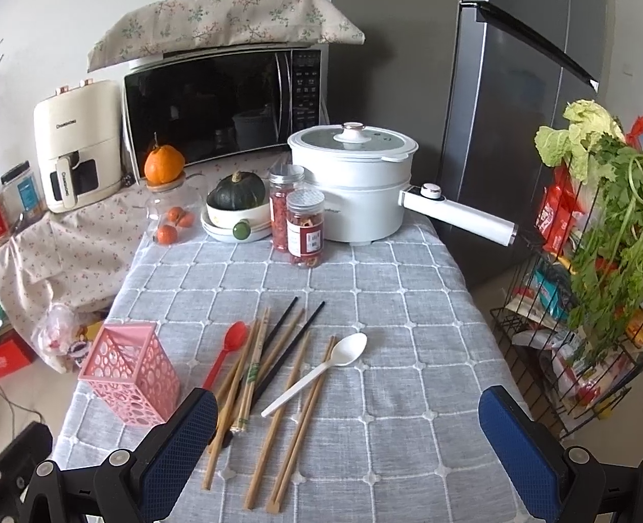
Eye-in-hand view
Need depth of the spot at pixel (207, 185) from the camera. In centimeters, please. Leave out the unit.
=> 66
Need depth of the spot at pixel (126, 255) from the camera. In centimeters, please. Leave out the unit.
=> 69
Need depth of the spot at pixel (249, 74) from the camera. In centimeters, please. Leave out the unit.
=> 59
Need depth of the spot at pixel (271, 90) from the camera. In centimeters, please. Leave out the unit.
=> 64
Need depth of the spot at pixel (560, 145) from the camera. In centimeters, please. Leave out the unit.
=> 30
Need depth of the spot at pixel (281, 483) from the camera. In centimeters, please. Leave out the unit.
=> 24
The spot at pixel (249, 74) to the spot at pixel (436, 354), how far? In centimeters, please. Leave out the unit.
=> 65
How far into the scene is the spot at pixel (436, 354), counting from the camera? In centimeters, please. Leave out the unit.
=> 37
